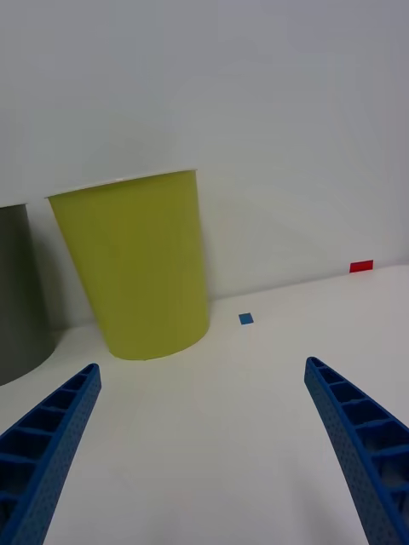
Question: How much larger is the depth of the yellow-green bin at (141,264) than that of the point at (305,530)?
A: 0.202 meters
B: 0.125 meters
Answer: A

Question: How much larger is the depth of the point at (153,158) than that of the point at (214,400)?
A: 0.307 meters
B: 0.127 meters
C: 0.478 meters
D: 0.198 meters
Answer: D

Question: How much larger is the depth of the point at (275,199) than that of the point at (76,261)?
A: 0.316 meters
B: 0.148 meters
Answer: B

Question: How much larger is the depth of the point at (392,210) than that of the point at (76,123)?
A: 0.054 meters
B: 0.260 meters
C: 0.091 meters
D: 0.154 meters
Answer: C

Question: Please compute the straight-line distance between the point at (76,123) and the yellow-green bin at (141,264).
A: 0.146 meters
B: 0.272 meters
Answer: B

